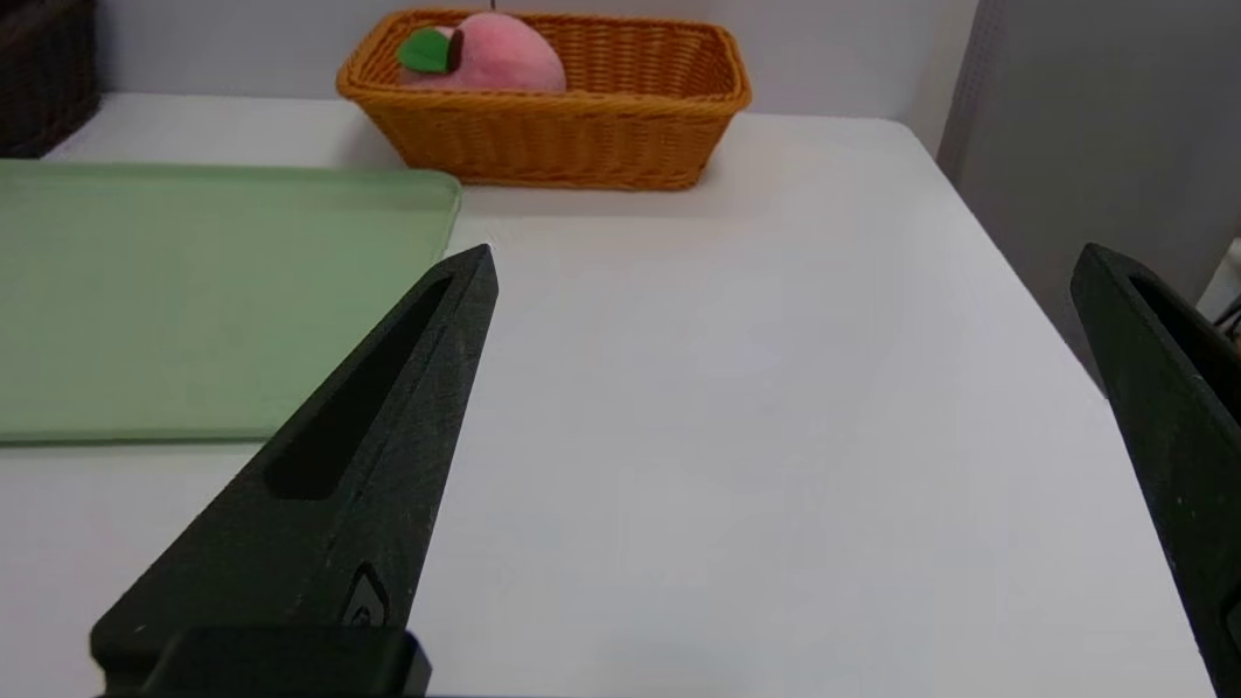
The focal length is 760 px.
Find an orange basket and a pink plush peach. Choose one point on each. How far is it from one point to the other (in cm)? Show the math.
Orange basket: at (616, 139), depth ~ 55.4 cm
Pink plush peach: at (482, 51), depth ~ 51.9 cm
Difference across the image ~ 10.3 cm
Depth difference = 55.4 - 51.9 = 3.5 cm
Straight-line distance = sqrt(difference across the image**2 + depth difference**2) = sqrt(10.3**2 + 3.5**2) = 10.9 cm
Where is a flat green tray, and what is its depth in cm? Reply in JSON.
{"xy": [139, 286], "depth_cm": 44.7}
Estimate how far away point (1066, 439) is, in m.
0.41
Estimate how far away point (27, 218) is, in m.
0.49
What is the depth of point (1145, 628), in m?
0.33
